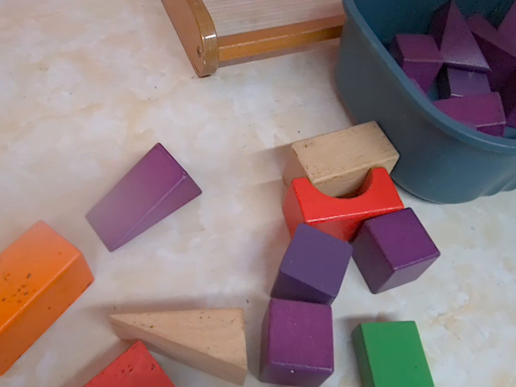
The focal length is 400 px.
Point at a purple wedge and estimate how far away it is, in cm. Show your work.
Pixel: (142, 198)
Opposite edges: (99, 238), (181, 166)
Size in the image = sqrt((181 - 99)**2 + (238 - 166)**2) = 109 px
True size ~ 5.9 cm
Depth = focal length * true size / size in the image = 400 * 5.9 / 109 = 21.7 cm
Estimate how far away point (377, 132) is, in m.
0.243
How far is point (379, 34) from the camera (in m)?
0.298
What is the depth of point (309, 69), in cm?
31.5
